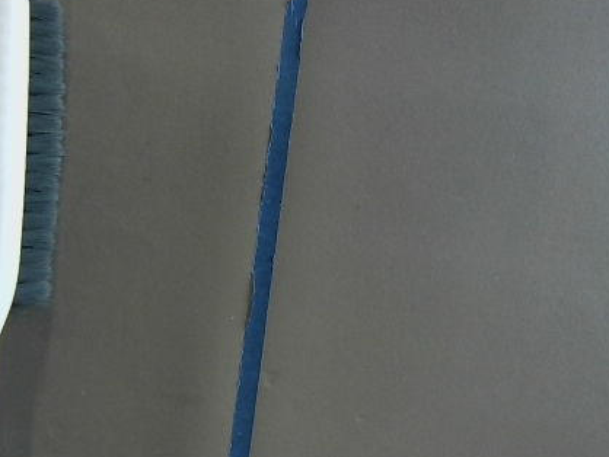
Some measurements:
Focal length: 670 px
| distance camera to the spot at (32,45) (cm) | 32.0 |
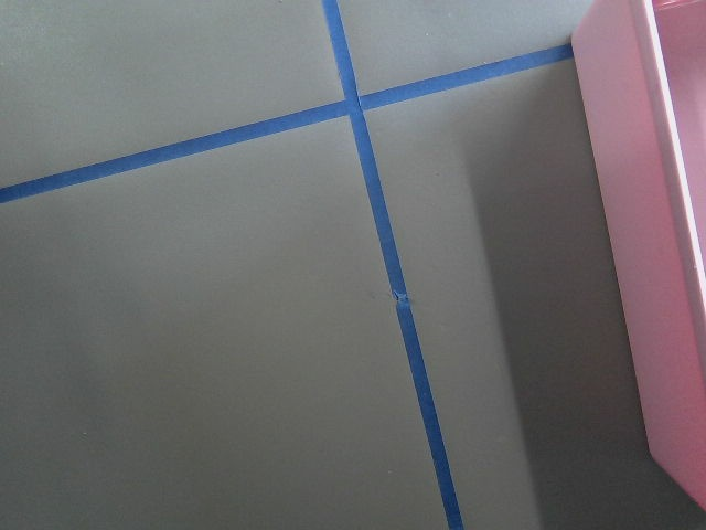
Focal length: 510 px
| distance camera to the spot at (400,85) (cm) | 34.3 |
